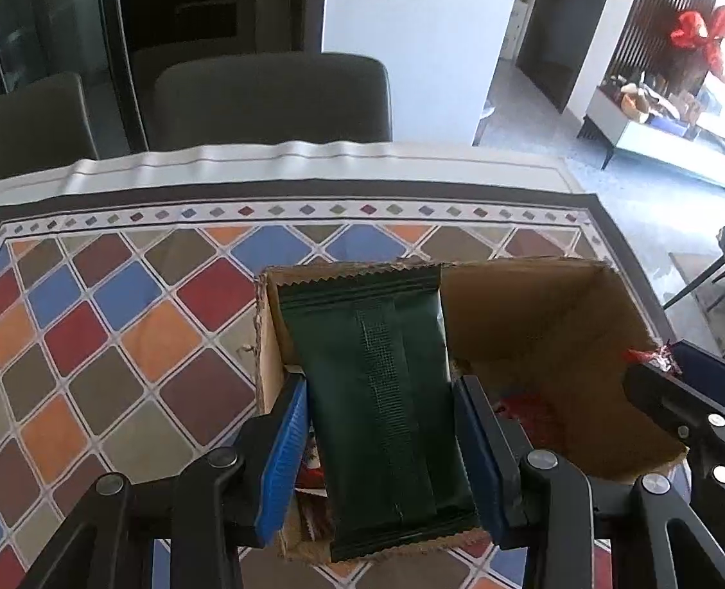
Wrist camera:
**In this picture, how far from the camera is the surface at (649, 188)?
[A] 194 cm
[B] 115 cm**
[A] 194 cm

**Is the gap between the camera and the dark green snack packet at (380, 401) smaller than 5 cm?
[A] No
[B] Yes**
[A] No

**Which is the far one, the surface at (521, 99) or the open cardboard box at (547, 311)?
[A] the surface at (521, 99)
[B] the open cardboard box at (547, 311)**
[A] the surface at (521, 99)

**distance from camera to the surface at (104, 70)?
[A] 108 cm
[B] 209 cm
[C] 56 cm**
[A] 108 cm

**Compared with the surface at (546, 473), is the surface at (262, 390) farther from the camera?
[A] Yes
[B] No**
[A] Yes

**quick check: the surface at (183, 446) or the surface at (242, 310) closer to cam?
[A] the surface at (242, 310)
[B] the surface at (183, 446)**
[B] the surface at (183, 446)

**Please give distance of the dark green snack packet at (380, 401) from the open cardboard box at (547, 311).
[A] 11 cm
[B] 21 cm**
[B] 21 cm

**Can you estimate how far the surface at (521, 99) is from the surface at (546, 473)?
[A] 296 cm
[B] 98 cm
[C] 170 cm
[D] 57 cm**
[A] 296 cm

